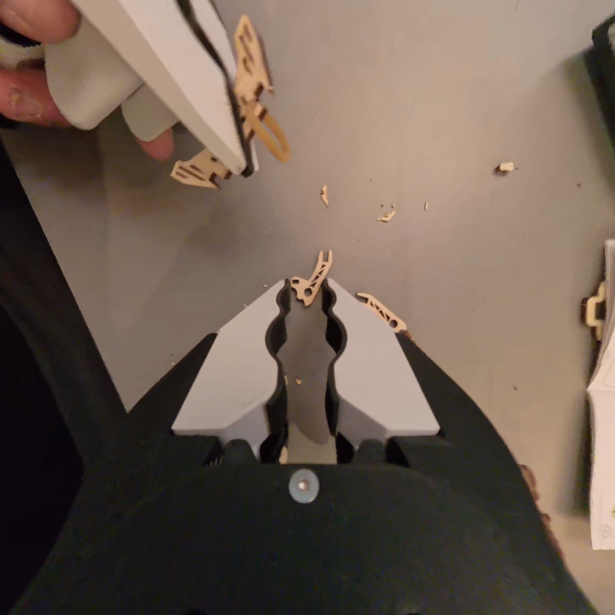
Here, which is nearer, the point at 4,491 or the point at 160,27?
the point at 160,27

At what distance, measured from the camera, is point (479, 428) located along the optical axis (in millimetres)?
64

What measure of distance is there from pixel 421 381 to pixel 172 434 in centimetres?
6.8

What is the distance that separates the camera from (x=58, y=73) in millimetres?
91

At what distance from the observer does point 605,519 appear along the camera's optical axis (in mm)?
146

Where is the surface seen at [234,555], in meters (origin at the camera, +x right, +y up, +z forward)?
(-0.012, -0.040, 0.041)

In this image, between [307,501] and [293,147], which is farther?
[293,147]

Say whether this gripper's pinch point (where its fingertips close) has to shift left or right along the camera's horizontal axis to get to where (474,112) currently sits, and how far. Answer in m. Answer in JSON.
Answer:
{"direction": "right", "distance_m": 0.095}

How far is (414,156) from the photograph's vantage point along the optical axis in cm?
15.0

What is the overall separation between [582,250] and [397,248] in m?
0.106

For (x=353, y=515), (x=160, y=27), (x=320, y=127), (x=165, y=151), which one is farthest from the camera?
(x=320, y=127)

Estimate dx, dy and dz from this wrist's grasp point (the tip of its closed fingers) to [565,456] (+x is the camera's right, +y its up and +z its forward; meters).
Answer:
(0.156, -0.105, 0.004)

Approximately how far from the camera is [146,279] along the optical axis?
0.159m

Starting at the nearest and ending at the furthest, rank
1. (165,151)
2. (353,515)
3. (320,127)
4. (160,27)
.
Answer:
1. (353,515)
2. (160,27)
3. (165,151)
4. (320,127)

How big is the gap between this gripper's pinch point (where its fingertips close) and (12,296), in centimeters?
18.2

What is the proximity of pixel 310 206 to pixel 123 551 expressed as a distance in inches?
6.04

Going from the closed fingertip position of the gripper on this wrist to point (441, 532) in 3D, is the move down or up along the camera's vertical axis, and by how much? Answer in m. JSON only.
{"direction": "down", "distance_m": 0.053}

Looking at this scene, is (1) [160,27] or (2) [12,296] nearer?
(1) [160,27]

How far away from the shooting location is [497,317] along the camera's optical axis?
0.154 metres

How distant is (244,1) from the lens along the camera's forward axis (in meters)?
0.148

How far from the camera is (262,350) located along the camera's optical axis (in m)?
0.086

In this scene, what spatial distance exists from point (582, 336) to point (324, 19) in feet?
0.779

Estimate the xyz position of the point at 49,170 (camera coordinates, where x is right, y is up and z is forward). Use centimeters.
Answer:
(-15.7, 8.3, 15.7)

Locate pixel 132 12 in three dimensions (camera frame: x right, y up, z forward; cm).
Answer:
(-4.6, 7.8, 6.8)

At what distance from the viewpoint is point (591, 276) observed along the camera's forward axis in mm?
150

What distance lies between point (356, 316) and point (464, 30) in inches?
7.05

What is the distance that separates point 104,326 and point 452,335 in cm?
21.3
